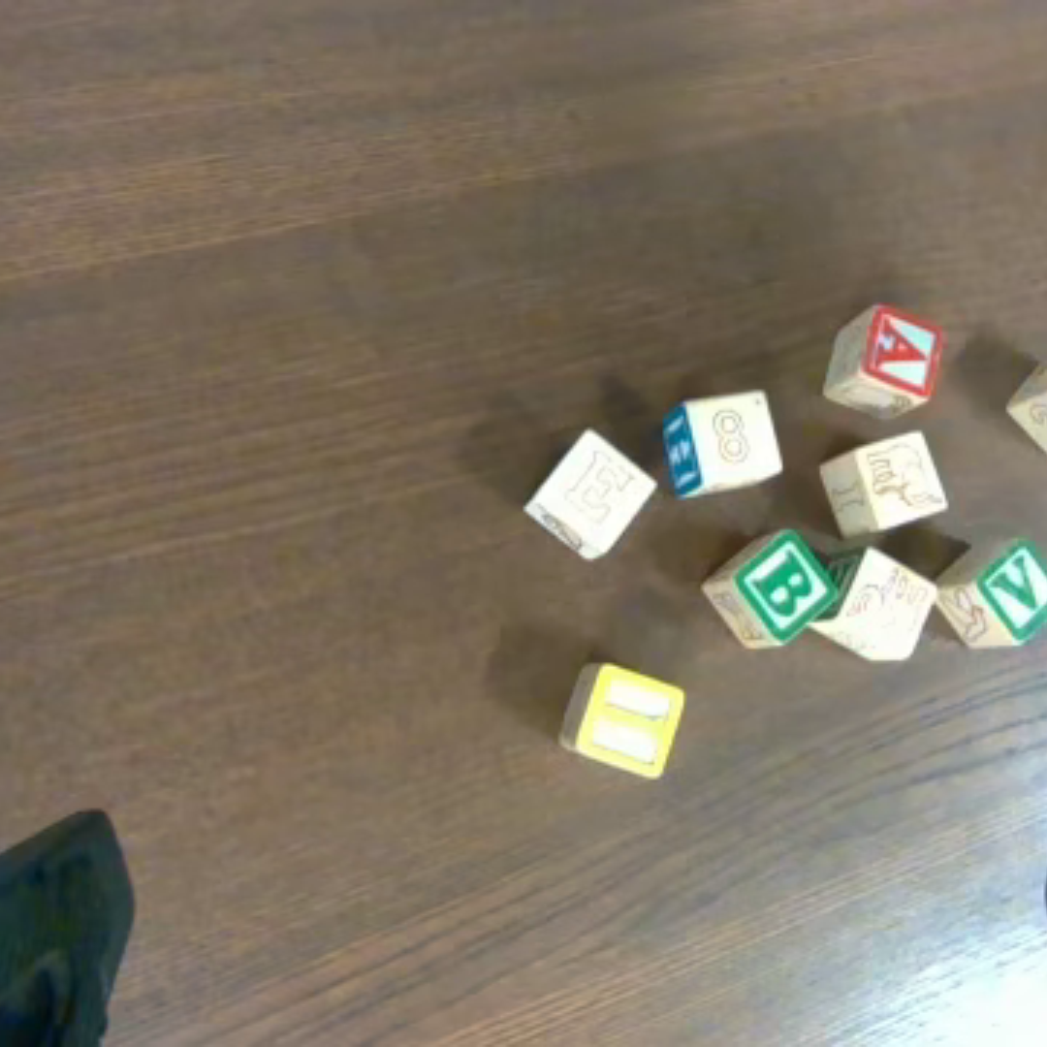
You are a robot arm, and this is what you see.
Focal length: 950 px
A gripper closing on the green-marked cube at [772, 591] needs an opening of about 3.8 cm.
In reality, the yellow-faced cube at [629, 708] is 3.5 cm wide.
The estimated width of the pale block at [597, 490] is 2.9 cm.
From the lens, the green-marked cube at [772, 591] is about 32.5 cm away.
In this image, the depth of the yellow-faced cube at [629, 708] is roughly 30.7 cm.
